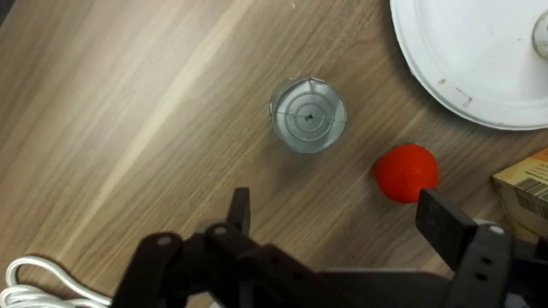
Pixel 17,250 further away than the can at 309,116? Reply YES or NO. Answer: YES
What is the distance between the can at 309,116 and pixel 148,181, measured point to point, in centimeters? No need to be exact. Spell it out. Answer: Fifteen centimetres
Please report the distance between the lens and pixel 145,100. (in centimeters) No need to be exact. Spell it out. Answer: Twenty-four centimetres
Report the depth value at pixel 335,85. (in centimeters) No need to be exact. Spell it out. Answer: Twenty-five centimetres
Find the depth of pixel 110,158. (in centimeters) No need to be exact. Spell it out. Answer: Twenty-five centimetres
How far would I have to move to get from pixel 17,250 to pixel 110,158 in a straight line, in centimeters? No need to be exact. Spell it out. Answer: Twelve centimetres
